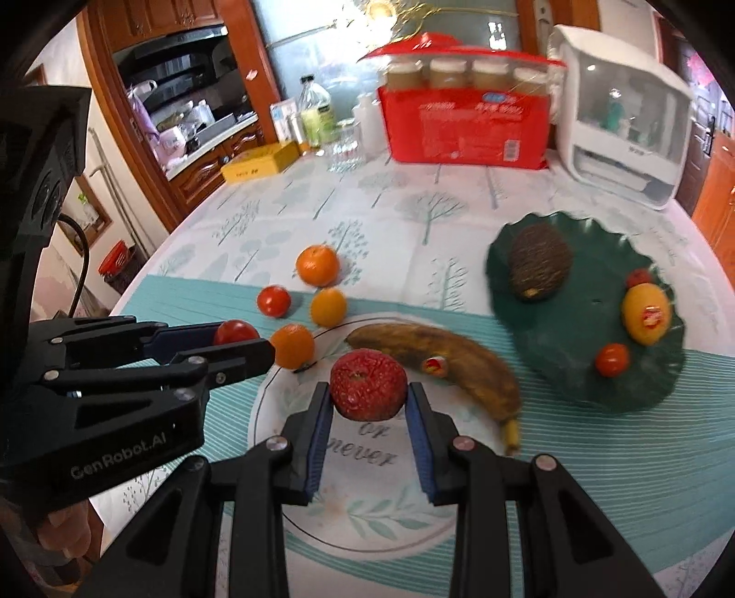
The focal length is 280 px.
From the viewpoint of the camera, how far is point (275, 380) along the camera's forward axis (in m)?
0.235

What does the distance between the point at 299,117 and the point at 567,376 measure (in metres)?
0.680

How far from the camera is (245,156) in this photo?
22.39 inches

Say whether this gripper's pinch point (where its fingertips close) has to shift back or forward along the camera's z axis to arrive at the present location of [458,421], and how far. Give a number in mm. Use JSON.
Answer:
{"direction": "forward", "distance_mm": 58}

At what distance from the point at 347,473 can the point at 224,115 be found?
210.4 cm

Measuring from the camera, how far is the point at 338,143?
0.442 meters

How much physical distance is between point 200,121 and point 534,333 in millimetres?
1899

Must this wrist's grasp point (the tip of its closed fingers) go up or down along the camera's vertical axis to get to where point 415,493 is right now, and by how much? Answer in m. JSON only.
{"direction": "down", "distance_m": 0.084}

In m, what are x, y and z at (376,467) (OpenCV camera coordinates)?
(0.006, 0.107, 0.178)

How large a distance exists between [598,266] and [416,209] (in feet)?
0.799

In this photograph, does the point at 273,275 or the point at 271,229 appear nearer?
the point at 273,275

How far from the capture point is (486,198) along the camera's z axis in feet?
1.146

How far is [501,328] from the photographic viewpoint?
22.6cm

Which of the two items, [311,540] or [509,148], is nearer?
[311,540]

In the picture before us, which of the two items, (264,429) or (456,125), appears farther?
(456,125)

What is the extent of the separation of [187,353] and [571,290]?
303 mm

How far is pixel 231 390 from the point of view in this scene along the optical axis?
23.6 centimetres

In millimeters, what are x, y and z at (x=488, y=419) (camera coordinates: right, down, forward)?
(87, 75, 183)

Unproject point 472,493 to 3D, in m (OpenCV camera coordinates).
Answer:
(0.026, 0.045, 0.057)

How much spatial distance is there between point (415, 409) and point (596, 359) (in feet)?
0.600

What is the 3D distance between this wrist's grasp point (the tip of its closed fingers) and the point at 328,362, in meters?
0.114

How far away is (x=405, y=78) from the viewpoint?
1.013 ft

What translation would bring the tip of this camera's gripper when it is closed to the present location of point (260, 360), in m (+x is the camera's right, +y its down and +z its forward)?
(-0.055, -0.015, 0.003)

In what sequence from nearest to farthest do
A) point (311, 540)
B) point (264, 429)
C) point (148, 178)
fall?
point (311, 540)
point (264, 429)
point (148, 178)

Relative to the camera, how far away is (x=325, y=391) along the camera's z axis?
0.111 meters

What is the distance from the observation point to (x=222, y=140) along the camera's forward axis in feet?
4.091

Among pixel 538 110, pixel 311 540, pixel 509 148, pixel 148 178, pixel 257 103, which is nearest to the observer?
pixel 311 540
